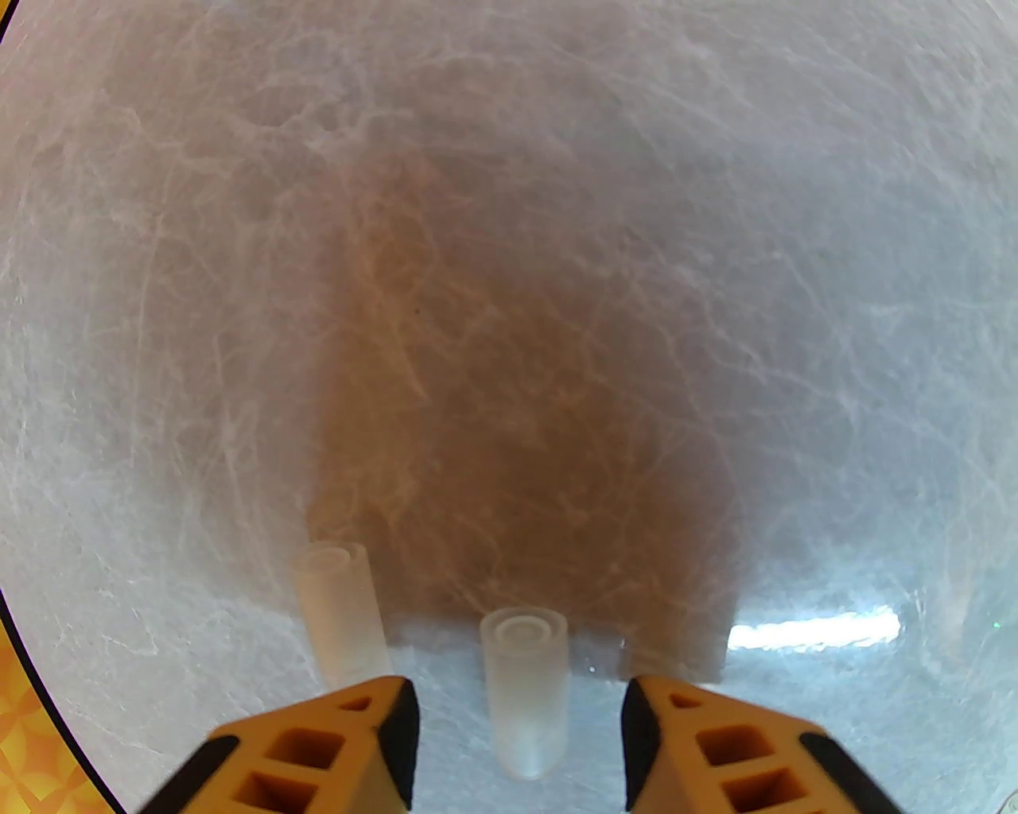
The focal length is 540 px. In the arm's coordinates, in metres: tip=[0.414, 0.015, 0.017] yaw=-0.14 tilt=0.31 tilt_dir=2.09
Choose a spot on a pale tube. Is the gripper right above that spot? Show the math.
Pale tube: at (525, 642)
Where the gripper would land: (479, 674)
Error right in the picture ≈ 0.009 m
Error up in the picture ≈ 0.010 m
Picture right, in the arm's axes = (cos(yaw), sin(yaw)) = (cos(-0.14), sin(-0.14)) = (0.990, -0.140)
Picture up, in the arm's axes = (-sin(yaw), cos(yaw)) = (0.140, 0.990)
Move = error right * picture right + error up * picture up = 0.009 * (0.990, -0.140) + 0.010 * (0.140, 0.990) = (0.010, 0.009) m
Goal = tip + move = (0.414, 0.015) + (0.010, 0.009) = (0.424, 0.024) m
Length of the move = sqrt(0.010^2 + 0.009^2) = 0.013 m
Lined up (within 0.02 m)? 0.013 < 0.02, so yes
